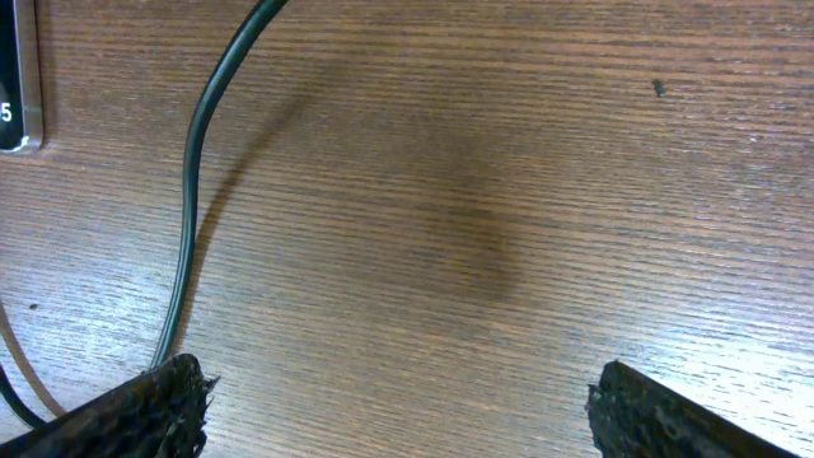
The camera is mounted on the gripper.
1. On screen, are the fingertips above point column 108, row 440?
Yes.
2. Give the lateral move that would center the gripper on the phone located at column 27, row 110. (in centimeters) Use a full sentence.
I need to move sideways to line up with the phone located at column 27, row 110, and the move is 14.5 centimeters to the left.
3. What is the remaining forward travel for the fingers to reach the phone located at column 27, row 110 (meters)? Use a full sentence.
The phone located at column 27, row 110 lies ahead of the gripper tips, along the gripper axis, by 0.089 meters.
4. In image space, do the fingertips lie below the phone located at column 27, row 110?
Yes.
